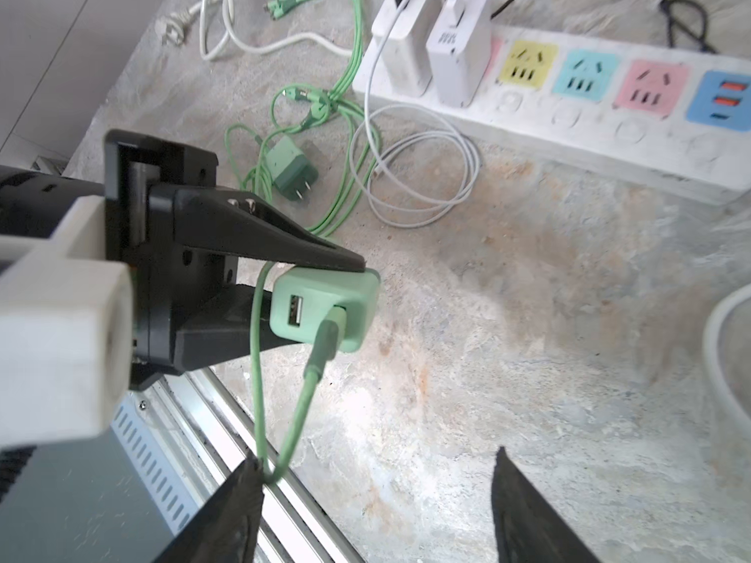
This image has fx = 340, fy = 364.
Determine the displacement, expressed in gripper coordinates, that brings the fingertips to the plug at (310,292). left 1.0 inches, up 1.0 inches, forward 2.3 inches
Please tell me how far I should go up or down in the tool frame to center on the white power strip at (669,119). up 3.2 inches
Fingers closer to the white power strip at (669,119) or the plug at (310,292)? plug
